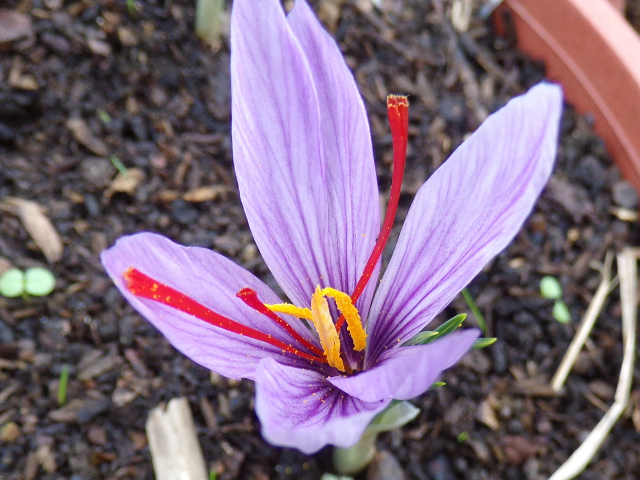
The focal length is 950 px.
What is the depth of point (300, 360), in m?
0.106
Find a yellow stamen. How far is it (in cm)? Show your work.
Pixel: (327, 322)
Edge pixels: (264, 304), (364, 347)
Apparent span = √((364 - 264)² + (347 - 304)²) = 109 px
Physical span ≈ 1.1 cm
Distance from the camera = focal length × physical span / apparent span = 950 × 1.1 / 109 = 9.6 cm
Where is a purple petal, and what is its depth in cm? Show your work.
Pixel: (467, 214)
Edge pixels: (367, 354), (557, 87)
Apparent span = √((557 - 367)² + (354 - 87)²) = 328 px
Physical span ≈ 3.2 cm
Distance from the camera = focal length × physical span / apparent span = 950 × 3.2 / 328 = 9.3 cm
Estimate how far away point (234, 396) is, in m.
0.139
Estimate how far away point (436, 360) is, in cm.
8.1
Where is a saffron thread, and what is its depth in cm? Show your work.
Pixel: (397, 177)
Edge pixels: (339, 329), (406, 98)
Apparent span = √((406 - 339)² + (329 - 98)²) = 241 px
Physical span ≈ 2.4 cm
Distance from the camera = focal length × physical span / apparent span = 950 × 2.4 / 241 = 9.5 cm
